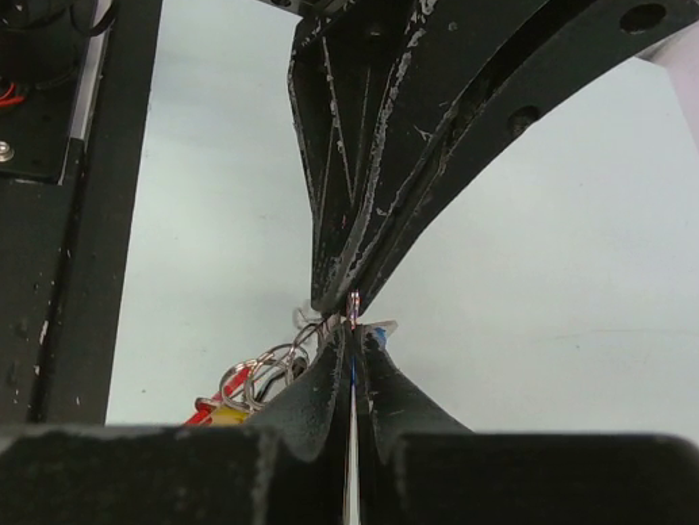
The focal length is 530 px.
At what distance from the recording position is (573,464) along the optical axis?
3.3 cm

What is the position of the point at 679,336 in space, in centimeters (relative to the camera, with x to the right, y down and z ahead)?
(35.1, 7.8, 55.0)

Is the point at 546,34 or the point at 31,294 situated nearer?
the point at 546,34

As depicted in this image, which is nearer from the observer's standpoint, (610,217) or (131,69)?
(131,69)

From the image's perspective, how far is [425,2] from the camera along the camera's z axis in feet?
0.376

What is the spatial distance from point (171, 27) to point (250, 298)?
0.267 metres

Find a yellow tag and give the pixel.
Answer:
[231, 413]

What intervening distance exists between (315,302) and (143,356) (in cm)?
22.2

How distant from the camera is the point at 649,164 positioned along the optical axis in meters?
0.664

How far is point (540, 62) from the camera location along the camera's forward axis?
117 mm

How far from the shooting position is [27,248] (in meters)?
0.348

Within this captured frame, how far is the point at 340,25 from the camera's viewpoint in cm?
14.9

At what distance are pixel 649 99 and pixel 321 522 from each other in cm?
83.6

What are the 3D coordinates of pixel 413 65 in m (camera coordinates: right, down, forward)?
(0.015, -0.046, 0.125)

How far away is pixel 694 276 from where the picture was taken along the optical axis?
0.603 meters

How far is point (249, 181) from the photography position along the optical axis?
1.434ft

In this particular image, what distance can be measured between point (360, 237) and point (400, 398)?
0.235ft

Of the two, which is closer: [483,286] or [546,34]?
[546,34]
